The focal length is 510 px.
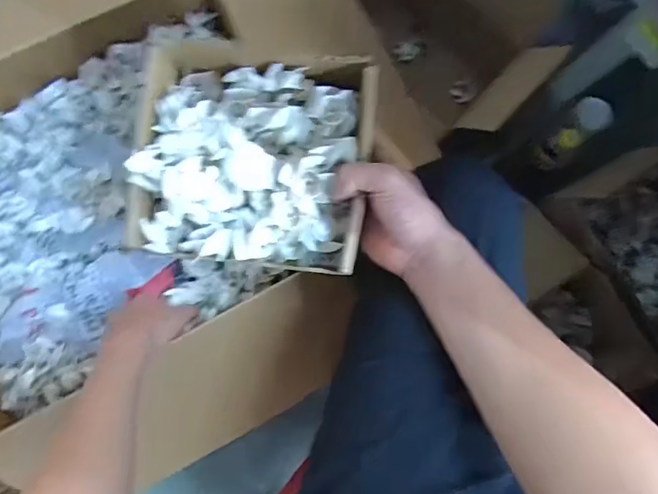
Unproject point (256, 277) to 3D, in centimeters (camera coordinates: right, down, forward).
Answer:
(-10.2, 4.3, 72.3)

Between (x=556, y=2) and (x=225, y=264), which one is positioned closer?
(x=225, y=264)

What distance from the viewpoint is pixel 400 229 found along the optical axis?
41.3 cm

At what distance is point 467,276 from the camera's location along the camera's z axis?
39.2cm

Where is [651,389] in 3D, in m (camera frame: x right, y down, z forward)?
(0.472, 0.209, 0.751)

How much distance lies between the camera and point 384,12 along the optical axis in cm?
104.7

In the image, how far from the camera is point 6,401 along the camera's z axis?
67.7cm

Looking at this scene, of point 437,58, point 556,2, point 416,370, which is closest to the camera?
point 416,370

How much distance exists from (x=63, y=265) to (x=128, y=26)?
1.101ft

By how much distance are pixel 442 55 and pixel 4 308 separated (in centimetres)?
87.6

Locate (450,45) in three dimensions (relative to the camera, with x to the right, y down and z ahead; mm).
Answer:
(238, -397, 1011)

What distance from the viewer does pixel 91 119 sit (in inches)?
28.64

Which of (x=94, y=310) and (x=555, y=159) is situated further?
(x=555, y=159)

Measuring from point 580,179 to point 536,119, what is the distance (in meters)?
0.130

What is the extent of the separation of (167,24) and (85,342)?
17.87 inches

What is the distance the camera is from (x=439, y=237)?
407 mm

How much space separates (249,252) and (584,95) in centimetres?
72.1

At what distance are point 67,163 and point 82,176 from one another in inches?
1.24

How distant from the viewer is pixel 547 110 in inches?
34.64

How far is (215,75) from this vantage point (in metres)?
0.483

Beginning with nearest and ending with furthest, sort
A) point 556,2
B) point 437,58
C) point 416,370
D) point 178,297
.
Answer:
1. point 416,370
2. point 178,297
3. point 556,2
4. point 437,58

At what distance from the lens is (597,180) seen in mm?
881
